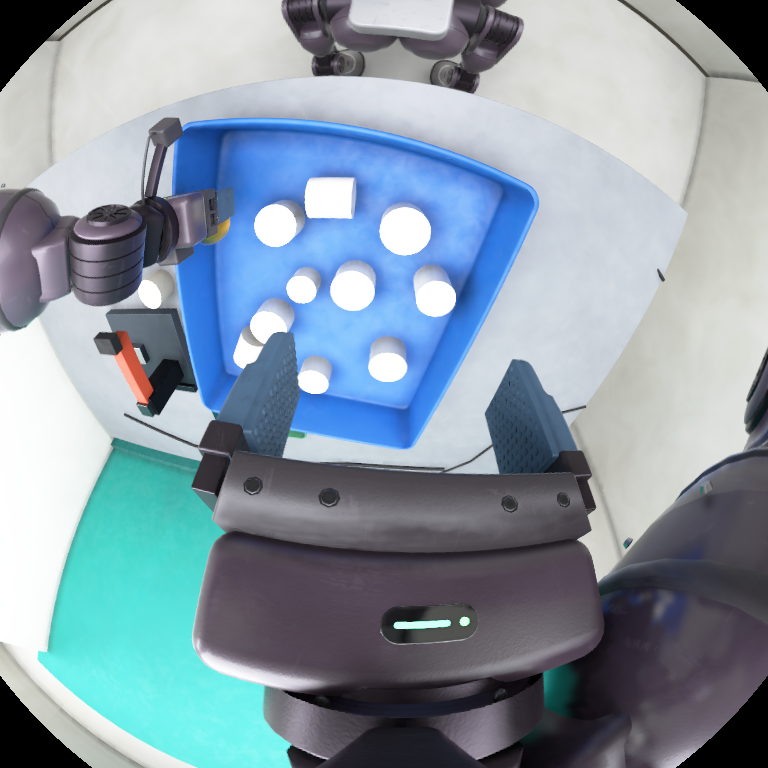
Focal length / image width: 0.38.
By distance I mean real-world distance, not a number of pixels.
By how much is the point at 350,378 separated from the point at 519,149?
20.90 inches

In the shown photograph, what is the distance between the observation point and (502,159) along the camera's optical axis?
1.023 feet

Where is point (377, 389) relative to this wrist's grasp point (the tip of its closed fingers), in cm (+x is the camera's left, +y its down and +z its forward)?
(2.2, 1.5, 49.8)

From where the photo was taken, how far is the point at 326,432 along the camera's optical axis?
56.9 centimetres

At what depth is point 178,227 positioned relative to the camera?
199 mm

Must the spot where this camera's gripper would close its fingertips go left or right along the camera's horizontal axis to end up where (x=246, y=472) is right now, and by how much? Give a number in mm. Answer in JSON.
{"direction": "left", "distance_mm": 40}

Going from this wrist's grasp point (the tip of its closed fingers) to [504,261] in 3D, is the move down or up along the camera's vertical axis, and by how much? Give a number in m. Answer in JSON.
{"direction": "up", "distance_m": 0.153}

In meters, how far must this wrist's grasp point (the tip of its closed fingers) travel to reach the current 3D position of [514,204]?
0.338

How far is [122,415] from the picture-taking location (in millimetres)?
772

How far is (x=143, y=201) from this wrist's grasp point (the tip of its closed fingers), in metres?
0.279

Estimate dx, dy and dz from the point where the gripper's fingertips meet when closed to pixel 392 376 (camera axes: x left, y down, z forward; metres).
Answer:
(-0.008, -0.011, 0.402)

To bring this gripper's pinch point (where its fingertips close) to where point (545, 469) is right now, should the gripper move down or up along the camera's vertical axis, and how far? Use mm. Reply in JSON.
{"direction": "down", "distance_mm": 33}

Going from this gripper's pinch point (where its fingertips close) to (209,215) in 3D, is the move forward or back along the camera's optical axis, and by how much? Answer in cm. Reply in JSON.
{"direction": "forward", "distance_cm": 9.7}

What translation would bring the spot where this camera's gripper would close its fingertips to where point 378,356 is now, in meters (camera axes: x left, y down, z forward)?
(0.017, -0.045, 0.370)

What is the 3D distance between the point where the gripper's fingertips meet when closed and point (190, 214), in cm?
25.3

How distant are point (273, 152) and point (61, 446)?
1.304m

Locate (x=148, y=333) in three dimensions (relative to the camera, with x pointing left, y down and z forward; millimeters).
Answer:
(536, -115, 503)

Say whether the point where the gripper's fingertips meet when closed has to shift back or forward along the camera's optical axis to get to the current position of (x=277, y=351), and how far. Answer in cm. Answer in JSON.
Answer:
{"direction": "back", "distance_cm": 2.7}

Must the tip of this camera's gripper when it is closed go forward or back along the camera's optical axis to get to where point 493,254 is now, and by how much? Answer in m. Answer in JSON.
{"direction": "forward", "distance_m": 0.229}

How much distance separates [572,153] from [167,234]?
547mm
